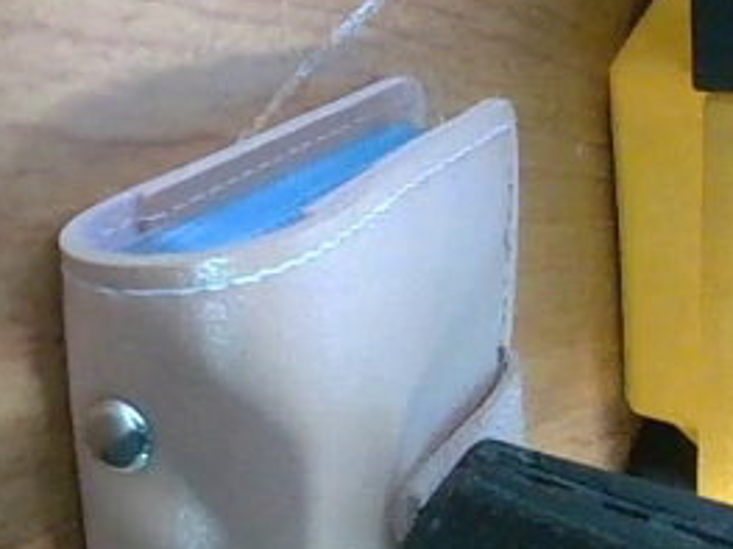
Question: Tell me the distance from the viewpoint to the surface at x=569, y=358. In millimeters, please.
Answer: The surface at x=569, y=358 sits about 241 mm away.

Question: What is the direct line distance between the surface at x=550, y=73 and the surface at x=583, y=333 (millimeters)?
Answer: They're about 68 mm apart.

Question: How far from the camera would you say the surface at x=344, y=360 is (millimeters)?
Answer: The surface at x=344, y=360 sits about 105 mm away.

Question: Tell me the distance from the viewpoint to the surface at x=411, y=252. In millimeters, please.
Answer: Roughly 118 mm from the viewpoint.

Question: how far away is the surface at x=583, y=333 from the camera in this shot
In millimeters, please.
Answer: I'd estimate 248 mm.

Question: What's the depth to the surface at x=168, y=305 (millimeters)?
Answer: The depth is 89 mm.

